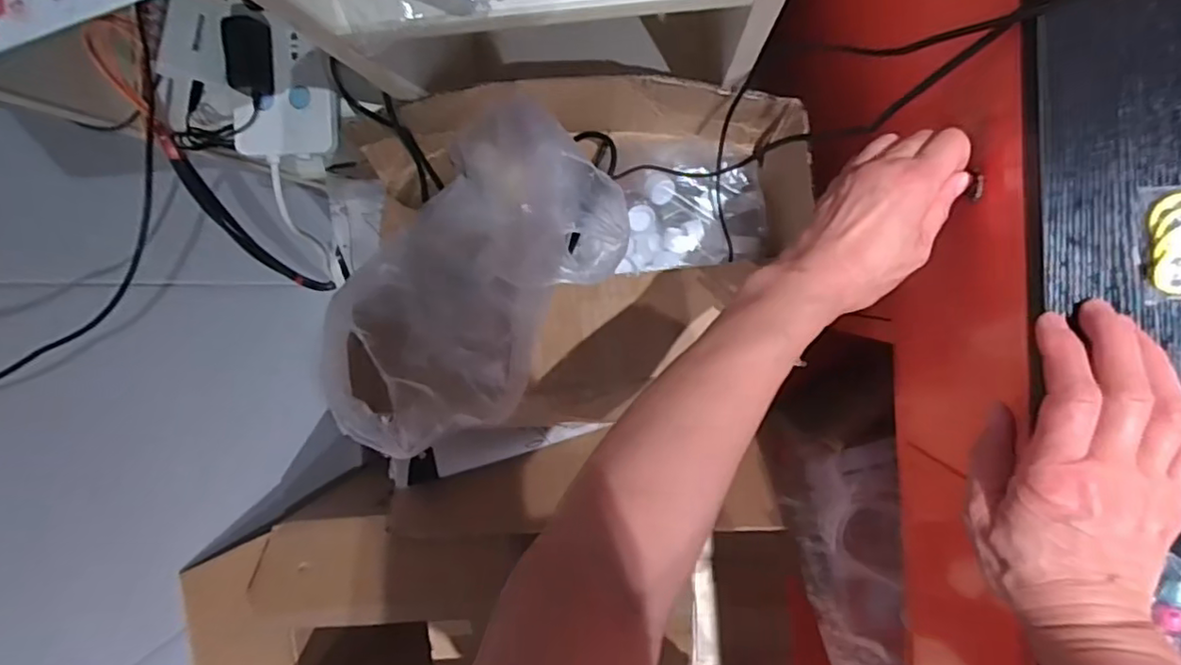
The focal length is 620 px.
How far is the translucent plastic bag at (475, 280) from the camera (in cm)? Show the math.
Opposite edges: (582, 154), (354, 441)
Real size ≈ 30.2 cm
Apparent size = √((582 − 354)² + (441 − 154)²) = 367 px
Distance from the camera = focal length × real size ÷ apparent size = 620 × 30.2 ÷ 367 = 51.0 cm
